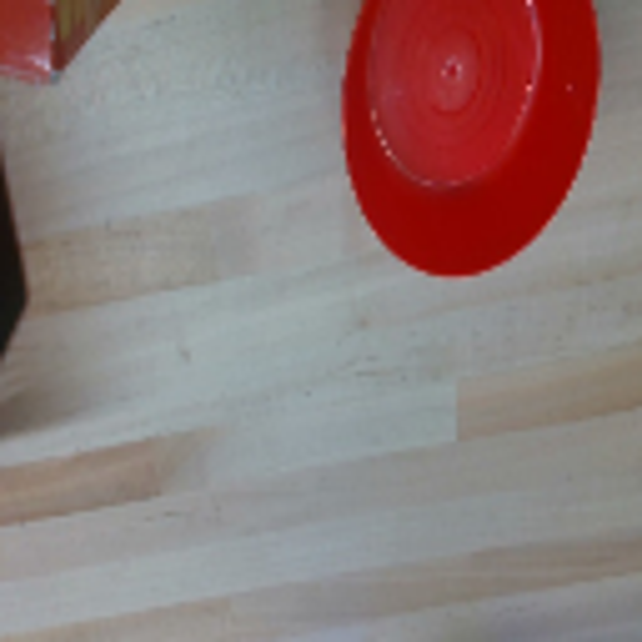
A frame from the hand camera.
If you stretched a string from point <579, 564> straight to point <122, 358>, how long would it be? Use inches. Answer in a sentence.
My estimate is 12.6 inches.
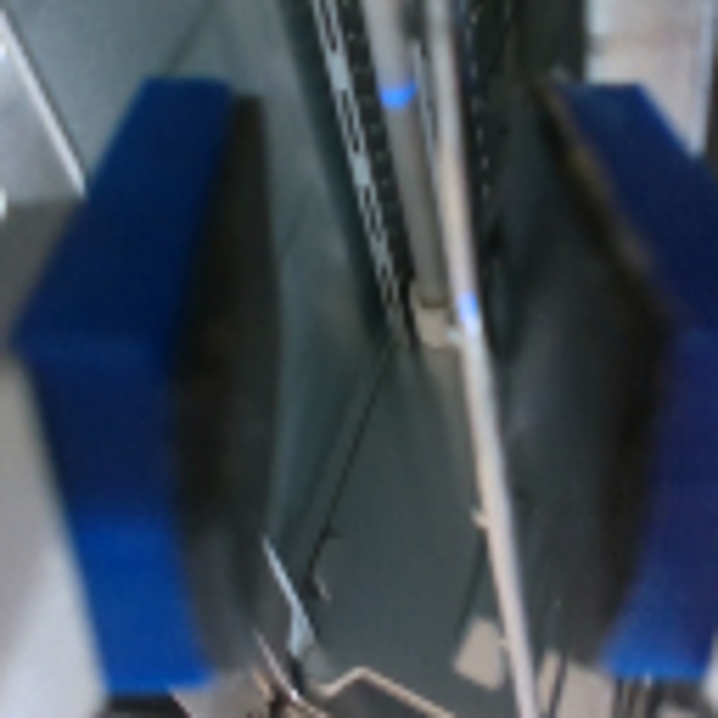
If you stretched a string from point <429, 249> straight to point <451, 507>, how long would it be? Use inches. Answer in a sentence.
My estimate is 2.2 inches.
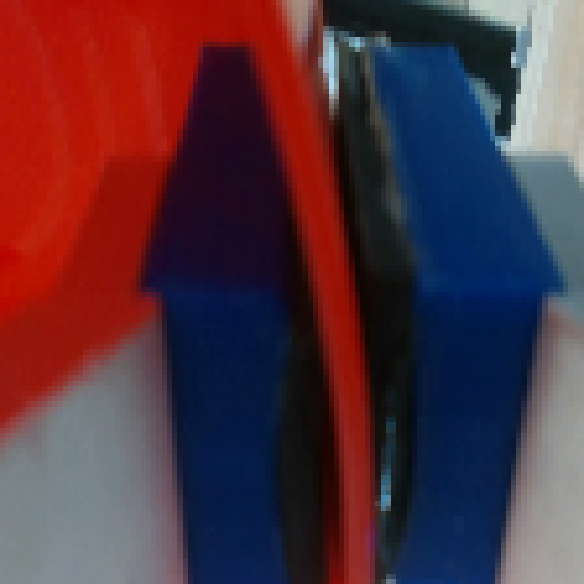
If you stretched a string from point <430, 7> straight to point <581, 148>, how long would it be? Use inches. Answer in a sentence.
My estimate is 3.8 inches.
